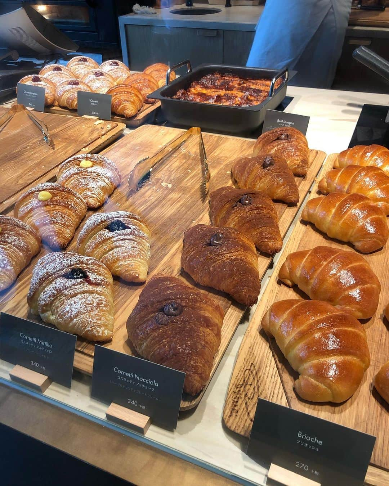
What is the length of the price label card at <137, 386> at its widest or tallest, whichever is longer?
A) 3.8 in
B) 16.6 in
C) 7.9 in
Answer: A)
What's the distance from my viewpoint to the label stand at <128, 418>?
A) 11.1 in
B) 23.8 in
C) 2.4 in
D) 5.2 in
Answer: B)
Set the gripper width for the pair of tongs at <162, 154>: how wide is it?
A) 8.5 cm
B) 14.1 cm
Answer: B)
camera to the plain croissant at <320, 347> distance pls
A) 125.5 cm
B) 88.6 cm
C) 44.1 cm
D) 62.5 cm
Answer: D)
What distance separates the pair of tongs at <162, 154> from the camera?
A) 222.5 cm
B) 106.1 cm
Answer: B)
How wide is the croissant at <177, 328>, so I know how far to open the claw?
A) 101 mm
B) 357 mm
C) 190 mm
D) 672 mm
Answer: A)
